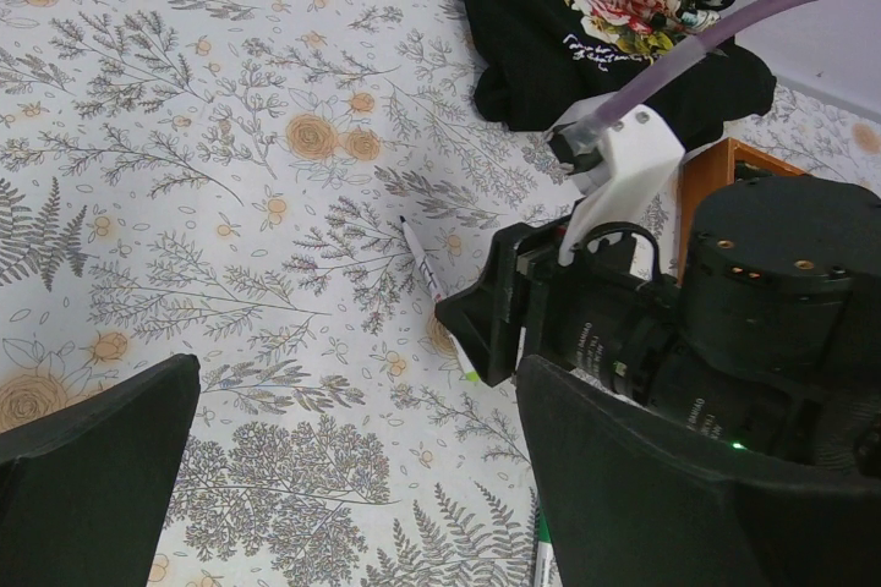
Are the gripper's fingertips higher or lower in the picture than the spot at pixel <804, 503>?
higher
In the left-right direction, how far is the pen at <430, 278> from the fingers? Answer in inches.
right 2.0
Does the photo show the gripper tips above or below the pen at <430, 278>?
below
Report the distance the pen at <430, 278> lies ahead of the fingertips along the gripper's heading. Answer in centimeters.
18.4
